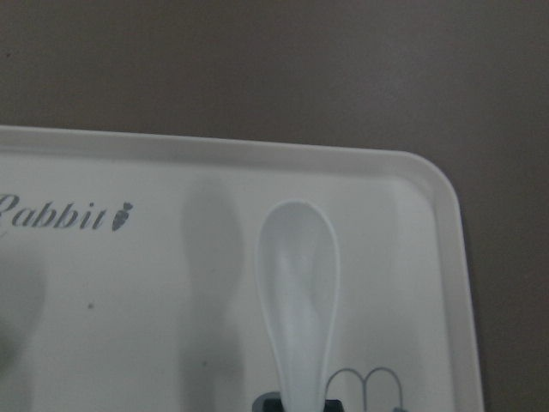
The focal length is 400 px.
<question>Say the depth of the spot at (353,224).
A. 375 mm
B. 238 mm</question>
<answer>B.</answer>
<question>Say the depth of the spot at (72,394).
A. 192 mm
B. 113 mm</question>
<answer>A.</answer>
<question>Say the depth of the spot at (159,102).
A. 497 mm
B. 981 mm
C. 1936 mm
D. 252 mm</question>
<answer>D.</answer>
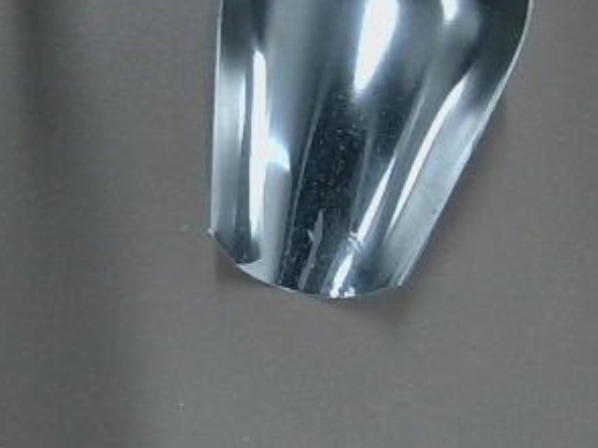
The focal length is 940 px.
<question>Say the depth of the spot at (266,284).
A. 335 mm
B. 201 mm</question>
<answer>A.</answer>
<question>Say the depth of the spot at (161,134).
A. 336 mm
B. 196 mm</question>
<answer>A.</answer>
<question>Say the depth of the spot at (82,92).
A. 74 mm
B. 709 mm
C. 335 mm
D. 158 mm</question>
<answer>C.</answer>
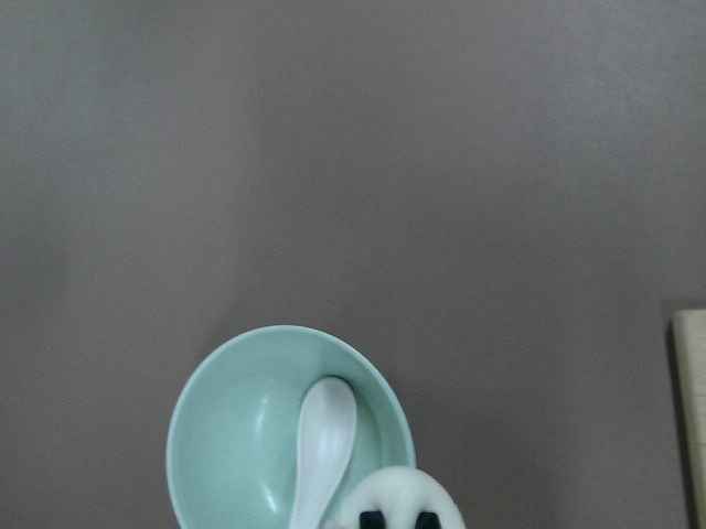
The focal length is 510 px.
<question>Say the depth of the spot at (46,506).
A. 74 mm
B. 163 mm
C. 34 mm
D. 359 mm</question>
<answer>D.</answer>
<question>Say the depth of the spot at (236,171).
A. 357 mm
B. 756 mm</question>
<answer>A.</answer>
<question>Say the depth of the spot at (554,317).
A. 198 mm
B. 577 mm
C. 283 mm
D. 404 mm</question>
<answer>C.</answer>
